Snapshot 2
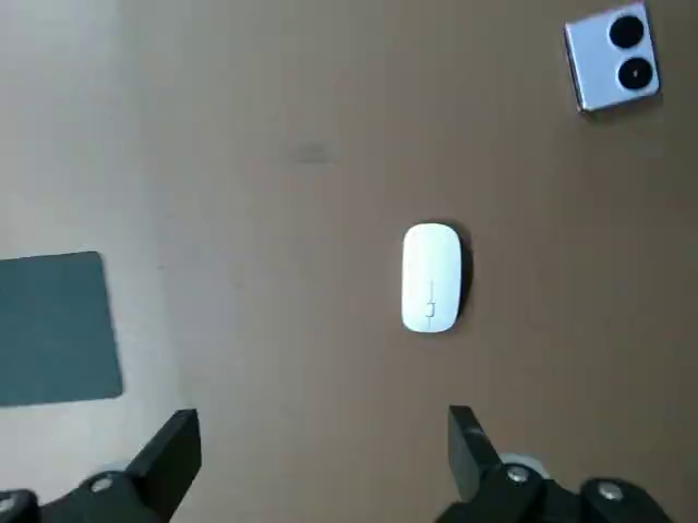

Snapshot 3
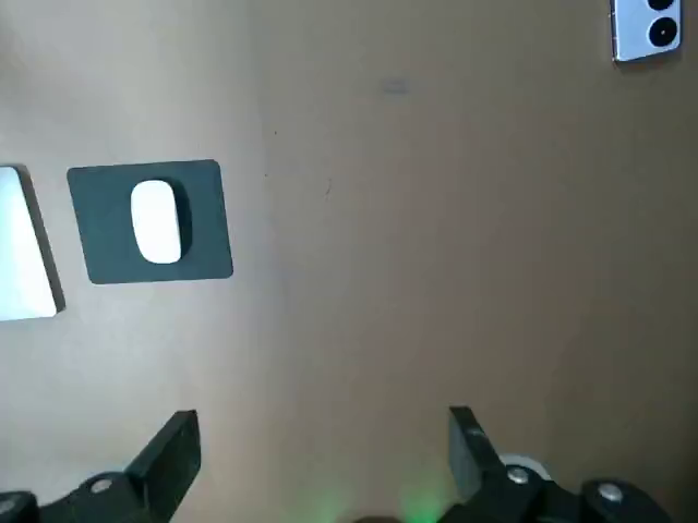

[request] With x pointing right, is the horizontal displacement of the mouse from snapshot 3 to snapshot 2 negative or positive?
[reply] positive
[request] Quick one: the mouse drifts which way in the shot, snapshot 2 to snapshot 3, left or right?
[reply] left
